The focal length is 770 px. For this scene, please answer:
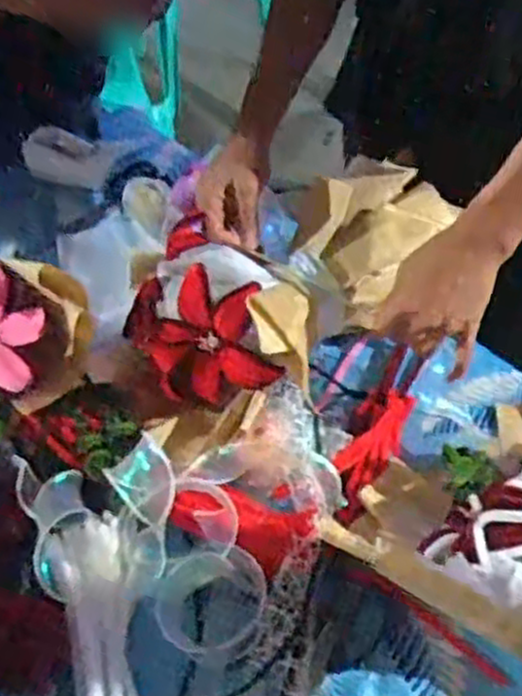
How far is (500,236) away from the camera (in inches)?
25.11

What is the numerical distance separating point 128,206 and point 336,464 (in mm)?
396

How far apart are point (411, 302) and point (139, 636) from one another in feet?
1.132

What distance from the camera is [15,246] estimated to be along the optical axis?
0.932 meters

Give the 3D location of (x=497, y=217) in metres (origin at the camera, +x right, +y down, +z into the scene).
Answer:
(0.200, -0.110, 0.636)

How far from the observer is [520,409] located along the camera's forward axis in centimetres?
72.1

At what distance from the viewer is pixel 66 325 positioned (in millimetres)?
722

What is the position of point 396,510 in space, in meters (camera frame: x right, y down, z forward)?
(0.117, 0.140, 0.658)

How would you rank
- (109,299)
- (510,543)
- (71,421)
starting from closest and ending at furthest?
(510,543), (71,421), (109,299)

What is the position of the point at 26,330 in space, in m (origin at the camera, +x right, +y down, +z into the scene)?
(-0.212, -0.016, 0.723)

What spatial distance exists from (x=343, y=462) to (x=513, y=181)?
0.285 m

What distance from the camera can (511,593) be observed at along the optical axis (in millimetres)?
518

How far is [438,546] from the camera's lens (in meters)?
0.574

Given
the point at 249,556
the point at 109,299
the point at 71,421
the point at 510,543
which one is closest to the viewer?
the point at 510,543

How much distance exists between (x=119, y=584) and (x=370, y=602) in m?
0.202

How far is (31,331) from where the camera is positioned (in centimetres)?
72.4

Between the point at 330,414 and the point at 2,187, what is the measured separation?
530mm

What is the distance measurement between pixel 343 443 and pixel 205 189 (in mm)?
284

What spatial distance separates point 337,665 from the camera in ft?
1.966

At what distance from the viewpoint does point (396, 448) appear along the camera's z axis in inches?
28.02

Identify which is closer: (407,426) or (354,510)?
(354,510)

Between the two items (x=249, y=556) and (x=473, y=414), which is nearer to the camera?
(x=249, y=556)
